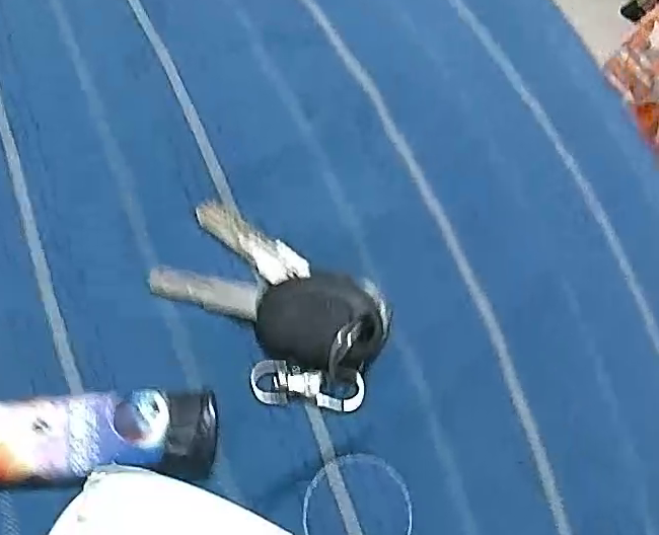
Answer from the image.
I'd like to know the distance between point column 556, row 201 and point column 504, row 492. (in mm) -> ~111 mm
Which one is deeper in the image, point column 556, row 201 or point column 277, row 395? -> point column 556, row 201
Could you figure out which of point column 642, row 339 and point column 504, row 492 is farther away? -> point column 642, row 339
